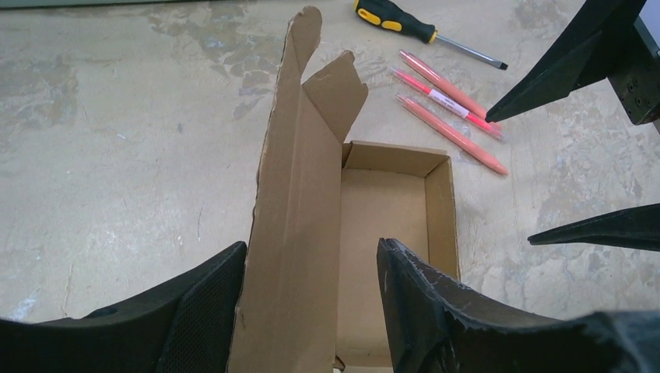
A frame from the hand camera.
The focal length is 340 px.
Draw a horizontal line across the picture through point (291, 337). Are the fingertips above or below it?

above

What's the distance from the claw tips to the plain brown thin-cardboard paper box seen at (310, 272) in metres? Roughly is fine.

0.06 m

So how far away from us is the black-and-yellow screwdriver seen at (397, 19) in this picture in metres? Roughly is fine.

0.38 m

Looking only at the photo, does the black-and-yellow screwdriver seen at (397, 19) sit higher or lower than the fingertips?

higher

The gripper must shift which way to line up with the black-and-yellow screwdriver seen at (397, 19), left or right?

right

